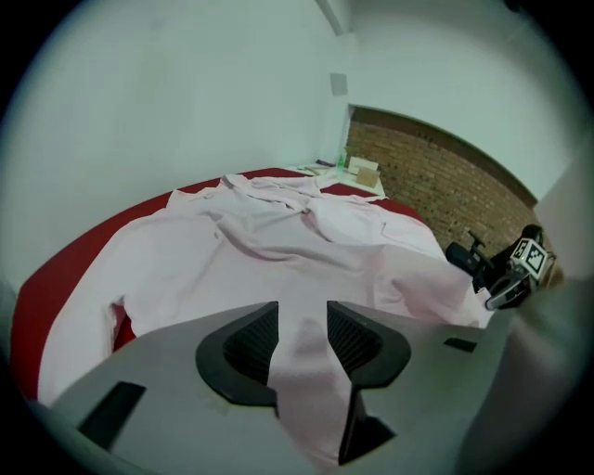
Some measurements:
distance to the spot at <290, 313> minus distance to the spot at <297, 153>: -0.799 m.
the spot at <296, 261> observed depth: 0.181 m.
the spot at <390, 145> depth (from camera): 1.125 m.
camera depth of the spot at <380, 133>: 1.116 m.
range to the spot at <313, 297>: 0.144 m.
